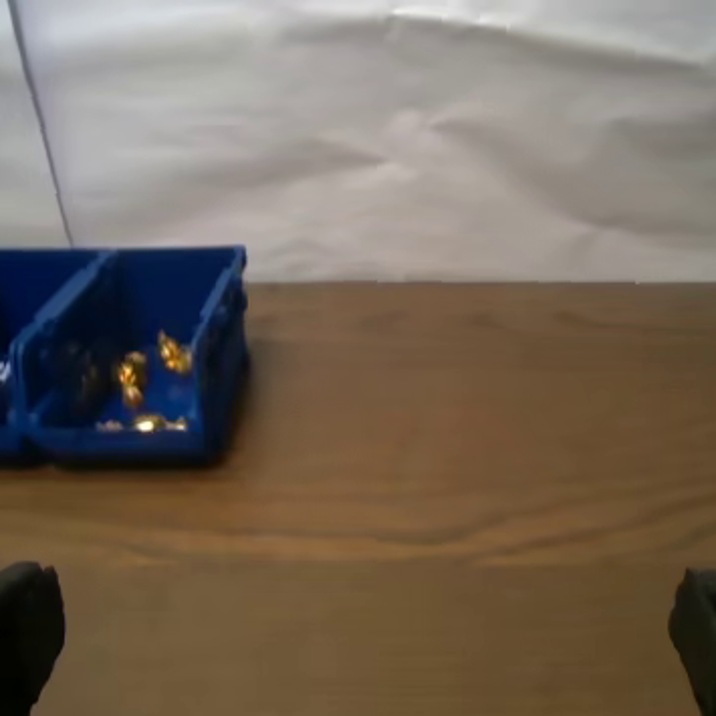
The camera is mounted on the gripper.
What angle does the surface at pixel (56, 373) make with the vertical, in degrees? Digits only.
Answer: 5
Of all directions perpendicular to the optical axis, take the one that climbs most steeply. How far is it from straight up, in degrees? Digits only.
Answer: 30
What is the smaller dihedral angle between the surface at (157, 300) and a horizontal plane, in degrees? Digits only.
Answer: 88
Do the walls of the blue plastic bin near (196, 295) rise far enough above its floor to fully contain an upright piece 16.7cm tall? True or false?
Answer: False.
